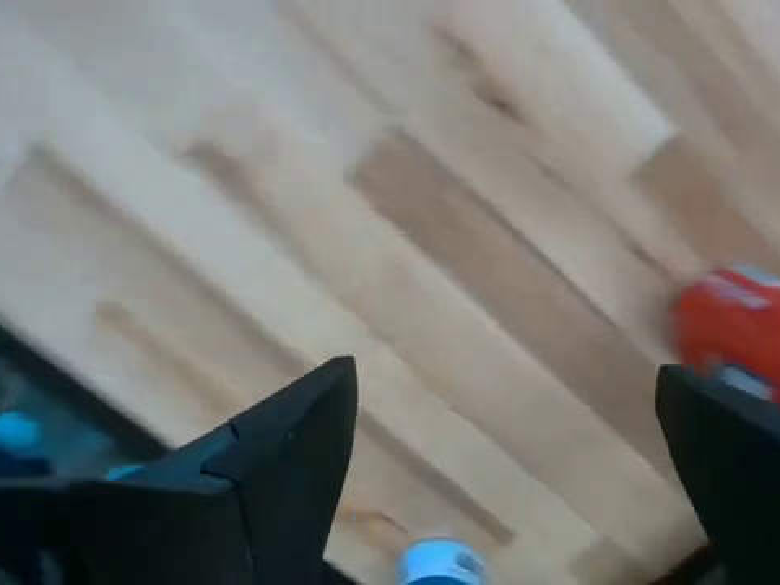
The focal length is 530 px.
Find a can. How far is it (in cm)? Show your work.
Position in the image: (439, 561)
Edge pixels: (400, 561), (481, 561)
Span in pixels = 481 - 400 = 81 px
Real span ≈ 4.9 cm
Distance from the camera = focal length * real span / span in pixels = 530 * 4.9 / 81 = 32.1 cm
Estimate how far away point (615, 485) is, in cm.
31.6
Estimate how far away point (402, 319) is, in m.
0.28
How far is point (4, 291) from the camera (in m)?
0.28
